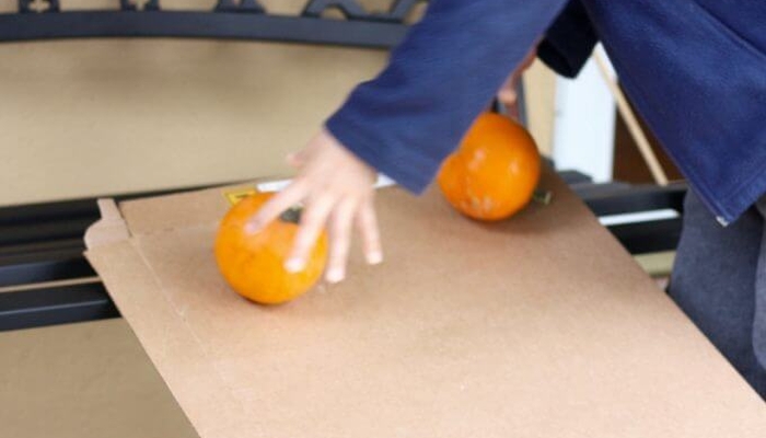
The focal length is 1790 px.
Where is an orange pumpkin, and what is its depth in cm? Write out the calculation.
Position in the image: (264, 255)
Opposite edges: (222, 220), (308, 289)
Size in the image = √((308 − 222)² + (289 − 220)²) = 110 px
Physical size ≈ 9.0 cm
Distance = focal length × physical size ÷ size in the image = 1790 × 9.0 ÷ 110 = 146.5 cm
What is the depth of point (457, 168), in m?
1.60
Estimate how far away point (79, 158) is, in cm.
200.0
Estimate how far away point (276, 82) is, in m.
2.03
